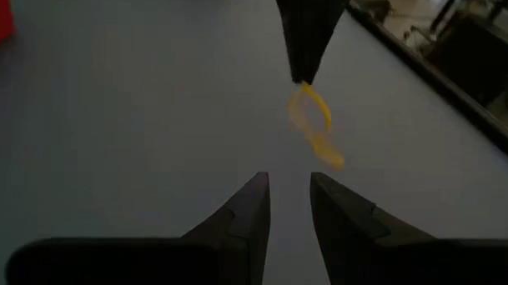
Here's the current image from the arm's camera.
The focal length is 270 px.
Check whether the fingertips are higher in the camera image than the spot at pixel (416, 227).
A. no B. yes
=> B.
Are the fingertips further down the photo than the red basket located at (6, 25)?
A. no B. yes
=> B.
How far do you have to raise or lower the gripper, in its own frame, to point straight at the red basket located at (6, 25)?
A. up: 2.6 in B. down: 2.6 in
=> A.
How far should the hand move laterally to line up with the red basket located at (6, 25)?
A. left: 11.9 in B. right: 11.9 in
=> A.
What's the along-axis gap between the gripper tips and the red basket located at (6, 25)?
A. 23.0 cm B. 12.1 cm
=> A.
